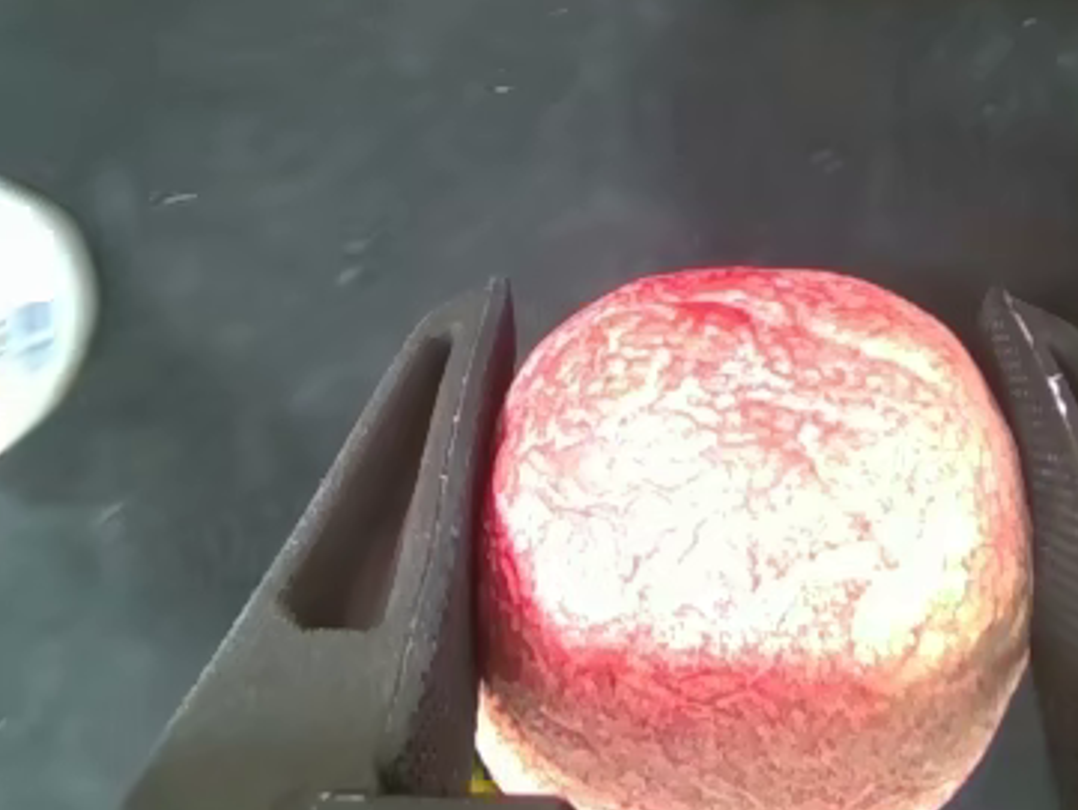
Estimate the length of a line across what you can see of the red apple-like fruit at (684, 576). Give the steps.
True size ~ 5.0 cm
Opposite edges: (482, 576), (1028, 576)
Apparent size = 1028 - 482 = 546 px
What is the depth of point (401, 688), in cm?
7.0
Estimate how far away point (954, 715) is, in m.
0.083
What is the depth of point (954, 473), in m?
0.088
